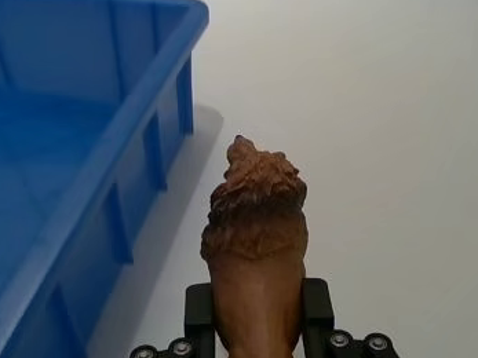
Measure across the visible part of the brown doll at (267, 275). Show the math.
Physical span ≈ 2.9 cm
Endpoints: (210, 272), (303, 277)
Apparent span = √((303 - 210)² + (277 - 272)²) = 93 px
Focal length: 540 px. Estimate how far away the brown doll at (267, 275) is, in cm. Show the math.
Distance from the camera = focal length × physical span / apparent span = 540 × 2.9 / 93 = 16.8 cm
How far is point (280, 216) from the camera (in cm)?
16.6
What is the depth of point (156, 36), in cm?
28.2
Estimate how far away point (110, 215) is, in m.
0.205
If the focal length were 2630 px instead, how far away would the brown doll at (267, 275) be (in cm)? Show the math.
Distance from the camera = focal length × physical span / apparent span = 2630 × 2.9 / 93 = 82.0 cm
